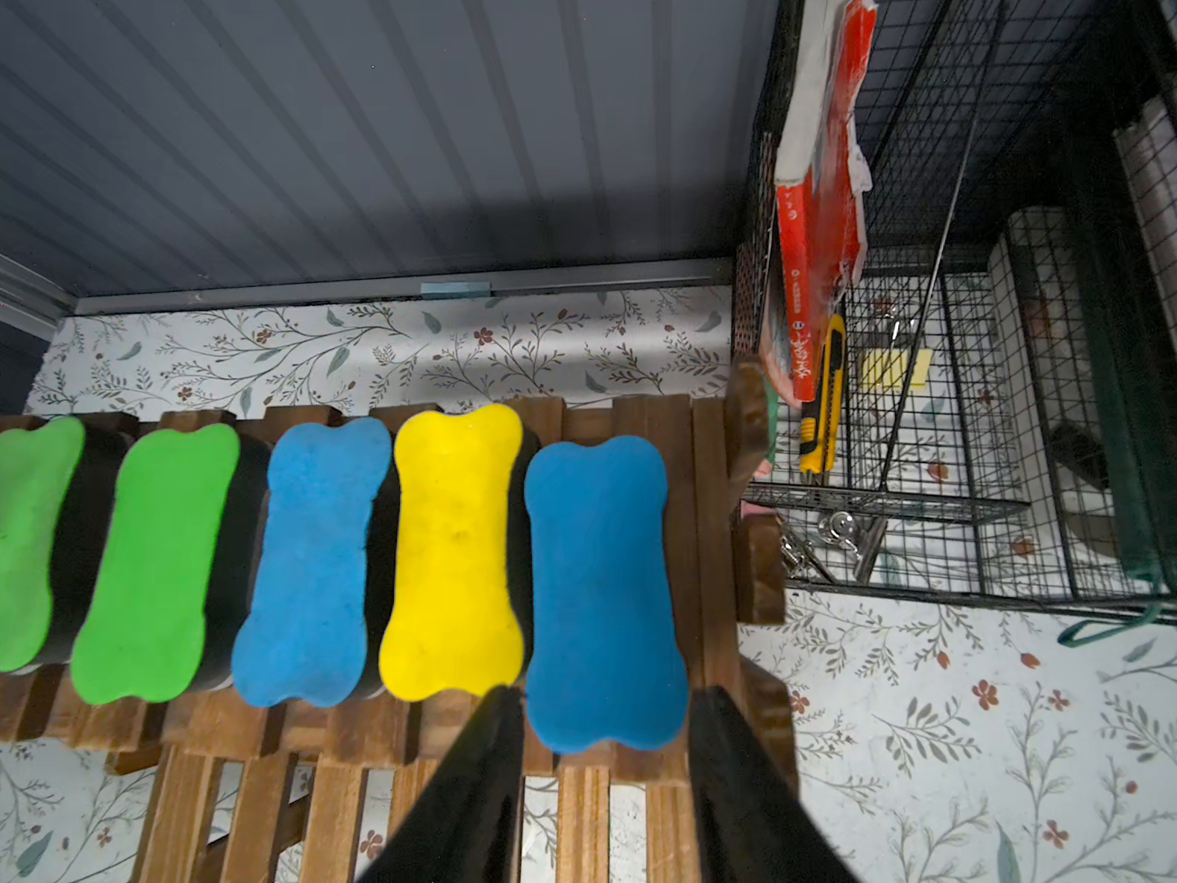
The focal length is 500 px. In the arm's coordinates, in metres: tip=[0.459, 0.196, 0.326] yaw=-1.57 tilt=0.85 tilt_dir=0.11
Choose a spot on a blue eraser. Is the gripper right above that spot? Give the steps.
Blue eraser: pixel (601, 575)
Spot straight below the gripper: (626, 698)
Offset right in the picture ≈ -0.006 m
Offset up in the picture ≈ 0.026 m
Picture right, in the arm's axes = (cos(yaw), sin(yaw)) = (cos(-1.57), sin(-1.57)) = (0.001, -1.000)
Picture up, in the arm's axes = (-sin(yaw), cos(yaw)) = (1.000, 0.001)
Move = offset right · picture right + offset up · picture up = -0.006 · (0.001, -1.000) + 0.026 · (1.000, 0.001) = (0.026, 0.006) m
New position = tip + move = (0.459, 0.196) + (0.026, 0.006) = (0.485, 0.202) m
Distance to move = √(0.026² + 0.006²) = 0.027 m
Lined up (within 0.02 m)? 0.027 ≥ 0.02, so no
